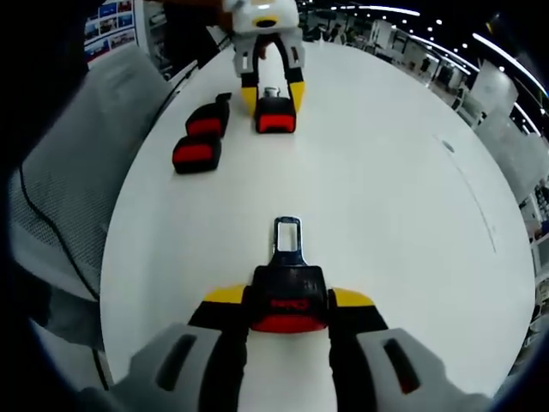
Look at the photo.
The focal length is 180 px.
Pick the farther one: pixel (389, 265) or pixel (411, 183). Answer in a sentence.
Answer:
Between pixel (389, 265) and pixel (411, 183), the one lying at greater depth is pixel (411, 183).
From the camera's point of view, is pixel (383, 148) more than 15 in away? (Y/N)
Answer:
N
Depth of pixel (322, 131) from the viewer? Roughly is fine. Answer in a sentence.
Answer:
Pixel (322, 131) is at a depth of 9 in.
Camera-wise, pixel (378, 105) or pixel (153, 295), which is closer? Answer in a sentence.
Answer:
Between pixel (378, 105) and pixel (153, 295), the lens is nearest to pixel (153, 295).
Quick one: depth of pixel (296, 336)? Roughly is fine. Answer in a sentence.
Answer:
In camera coordinates, pixel (296, 336) has a depth of 4 in.
